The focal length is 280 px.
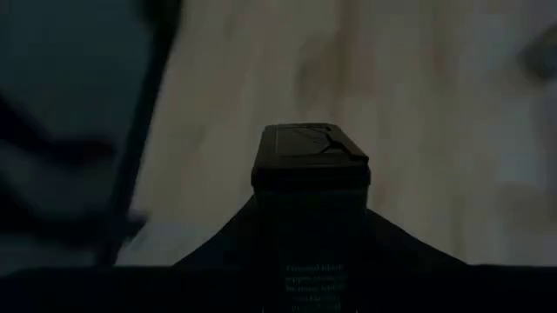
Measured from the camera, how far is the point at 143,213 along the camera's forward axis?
0.270 m

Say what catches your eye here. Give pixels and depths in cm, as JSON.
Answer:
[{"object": "small black tin", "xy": [310, 165], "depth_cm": 7.3}]

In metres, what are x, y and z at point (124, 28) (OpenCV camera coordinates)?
(-0.181, -0.150, 0.321)

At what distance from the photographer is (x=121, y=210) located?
26.8cm

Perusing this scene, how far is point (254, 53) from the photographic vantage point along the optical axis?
1.073 feet

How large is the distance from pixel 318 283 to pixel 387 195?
0.234 meters

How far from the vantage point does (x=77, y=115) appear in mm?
292

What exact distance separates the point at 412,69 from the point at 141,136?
1.045ft

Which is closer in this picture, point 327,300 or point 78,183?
point 327,300

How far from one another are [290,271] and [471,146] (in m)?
0.320

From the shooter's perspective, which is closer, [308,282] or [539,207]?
[308,282]

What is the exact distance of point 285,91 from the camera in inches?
12.45

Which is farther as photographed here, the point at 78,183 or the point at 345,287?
the point at 78,183

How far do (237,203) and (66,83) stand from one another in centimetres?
22.7

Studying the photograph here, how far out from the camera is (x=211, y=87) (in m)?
0.312

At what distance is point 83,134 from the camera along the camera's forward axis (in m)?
0.287

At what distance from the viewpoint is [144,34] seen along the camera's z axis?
1.056ft

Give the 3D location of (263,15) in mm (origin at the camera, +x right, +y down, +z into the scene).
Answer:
(-22, -175, 343)
